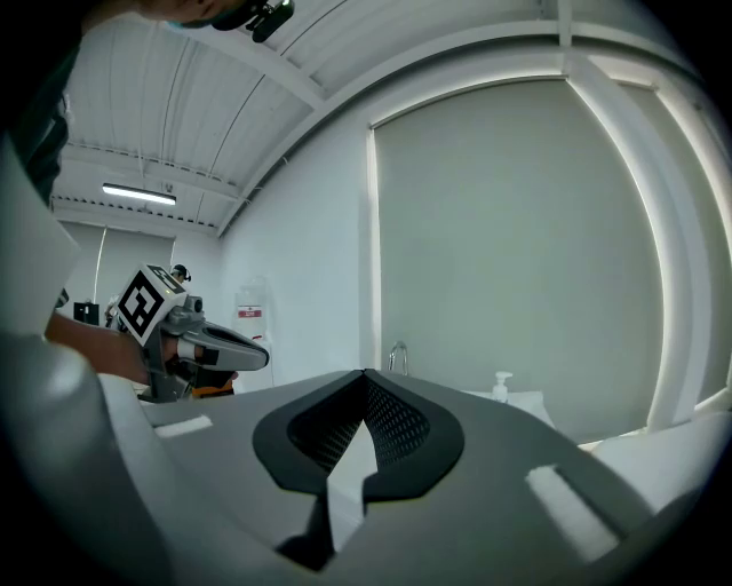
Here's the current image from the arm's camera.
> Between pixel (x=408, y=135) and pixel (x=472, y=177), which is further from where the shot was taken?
pixel (x=408, y=135)
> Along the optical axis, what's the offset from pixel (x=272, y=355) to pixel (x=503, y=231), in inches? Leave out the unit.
-28.1
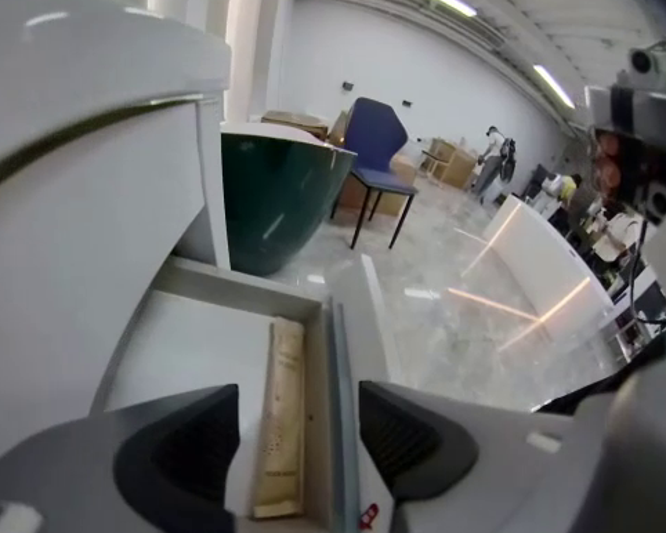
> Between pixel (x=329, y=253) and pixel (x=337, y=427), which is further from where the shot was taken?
pixel (x=329, y=253)
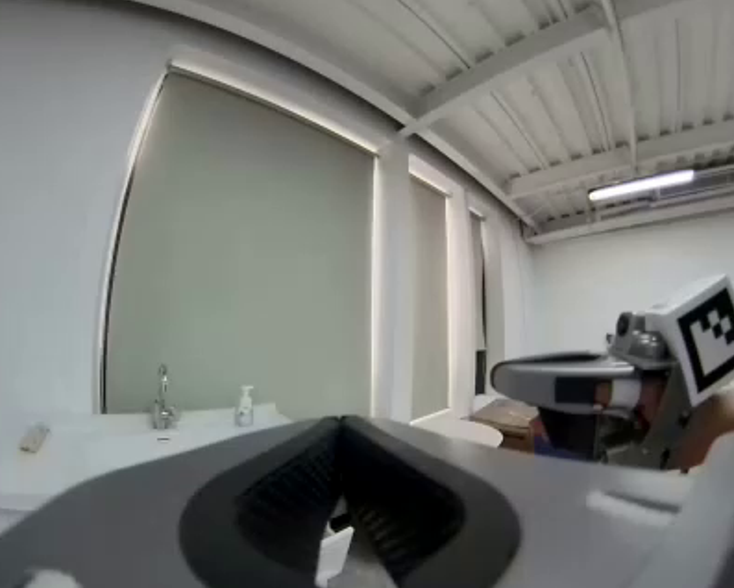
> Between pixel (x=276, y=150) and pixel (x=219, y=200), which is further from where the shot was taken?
pixel (x=276, y=150)
